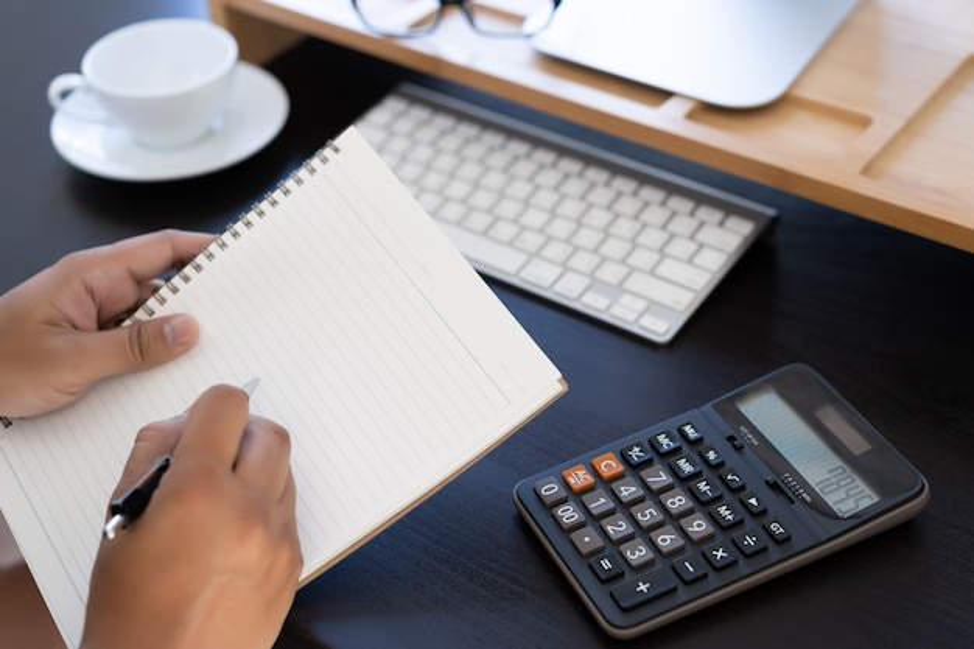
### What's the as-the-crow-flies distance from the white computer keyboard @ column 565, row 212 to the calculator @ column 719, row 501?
Approximately 0.234m.

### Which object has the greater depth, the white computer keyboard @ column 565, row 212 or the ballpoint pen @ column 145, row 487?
The white computer keyboard.

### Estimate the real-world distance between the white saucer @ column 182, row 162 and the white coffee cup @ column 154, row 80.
Approximately 0.058m.

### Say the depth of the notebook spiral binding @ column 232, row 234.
Approximately 0.853m.

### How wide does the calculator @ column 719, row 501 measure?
Approximately 0.087m.

